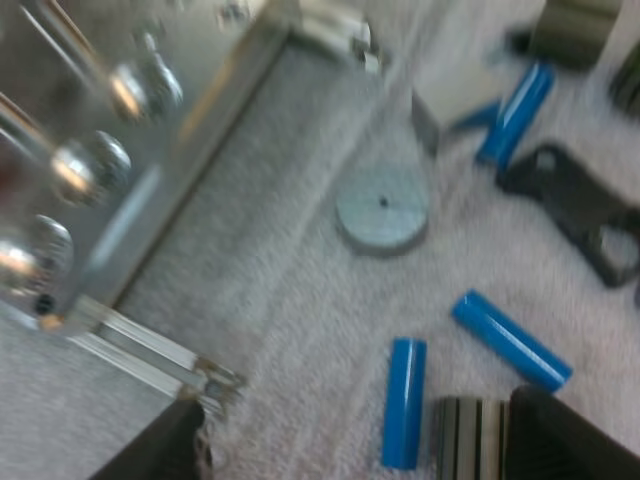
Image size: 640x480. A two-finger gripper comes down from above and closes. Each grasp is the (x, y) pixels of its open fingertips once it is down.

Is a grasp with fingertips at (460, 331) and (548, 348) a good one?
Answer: No

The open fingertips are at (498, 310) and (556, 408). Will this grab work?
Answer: No

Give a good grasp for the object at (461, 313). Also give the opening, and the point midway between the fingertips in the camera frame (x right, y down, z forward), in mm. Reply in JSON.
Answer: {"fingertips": [[483, 371], [531, 315]], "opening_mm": 40, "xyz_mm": [91, 48, 320]}

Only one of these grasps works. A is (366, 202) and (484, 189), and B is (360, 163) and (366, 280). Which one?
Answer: B

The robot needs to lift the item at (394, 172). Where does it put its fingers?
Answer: [[320, 223], [445, 214]]

